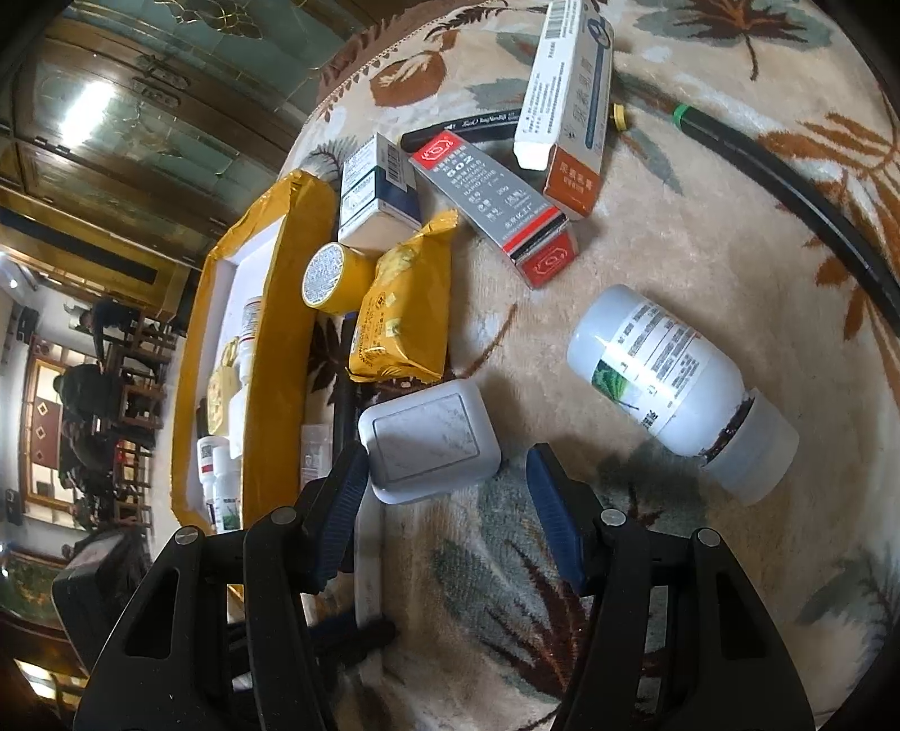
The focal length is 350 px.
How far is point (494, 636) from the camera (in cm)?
11.3
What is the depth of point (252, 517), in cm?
16.7
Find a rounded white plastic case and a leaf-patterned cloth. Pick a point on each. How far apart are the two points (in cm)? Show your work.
Rounded white plastic case: pixel (429, 442), depth ~ 12.1 cm
Leaf-patterned cloth: pixel (482, 610), depth ~ 12.0 cm
Difference across the image ~ 7.8 cm
Depth difference = 12.1 - 12.0 = 0.1 cm
Distance = sqrt(difference across the image**2 + depth difference**2) = sqrt(7.8**2 + 0.1**2) = 7.8 cm
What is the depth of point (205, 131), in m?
0.886
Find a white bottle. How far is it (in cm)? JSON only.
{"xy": [667, 377], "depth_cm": 7.8}
